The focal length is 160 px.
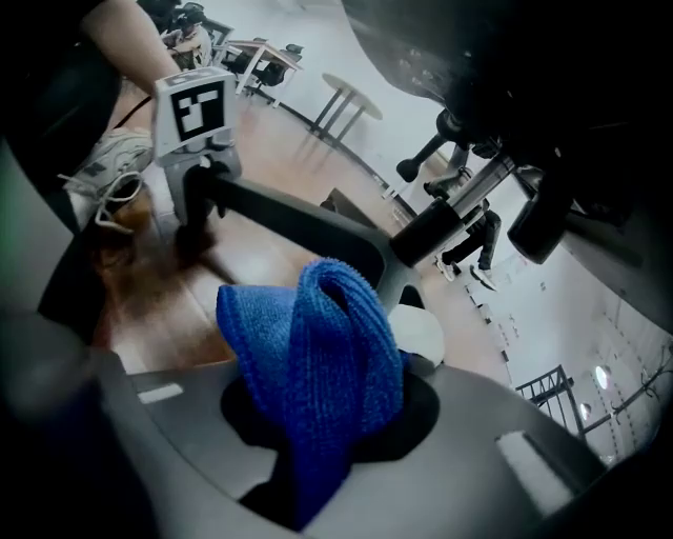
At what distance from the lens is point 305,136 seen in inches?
52.39

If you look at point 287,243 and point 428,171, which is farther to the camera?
point 428,171

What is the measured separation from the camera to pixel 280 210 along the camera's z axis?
0.600 ft

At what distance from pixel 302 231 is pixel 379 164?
2.596 m

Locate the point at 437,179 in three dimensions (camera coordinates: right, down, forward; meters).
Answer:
(0.769, -0.636, 0.972)

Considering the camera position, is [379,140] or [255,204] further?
[379,140]

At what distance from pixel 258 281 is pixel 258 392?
212 mm

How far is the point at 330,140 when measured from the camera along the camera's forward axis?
6.479 ft

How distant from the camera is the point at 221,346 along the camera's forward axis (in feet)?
0.521

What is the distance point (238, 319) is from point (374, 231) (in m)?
0.192

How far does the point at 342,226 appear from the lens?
18.5cm

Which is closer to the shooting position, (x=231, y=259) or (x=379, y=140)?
(x=231, y=259)

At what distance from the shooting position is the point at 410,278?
195 millimetres

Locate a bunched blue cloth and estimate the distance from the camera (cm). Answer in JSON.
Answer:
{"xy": [314, 348], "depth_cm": 6.5}

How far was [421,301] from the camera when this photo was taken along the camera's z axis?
0.636ft

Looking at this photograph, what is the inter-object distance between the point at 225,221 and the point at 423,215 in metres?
0.336

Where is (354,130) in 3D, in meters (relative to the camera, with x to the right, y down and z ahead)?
(0.316, -2.062, 1.984)

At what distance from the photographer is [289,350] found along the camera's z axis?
0.065m
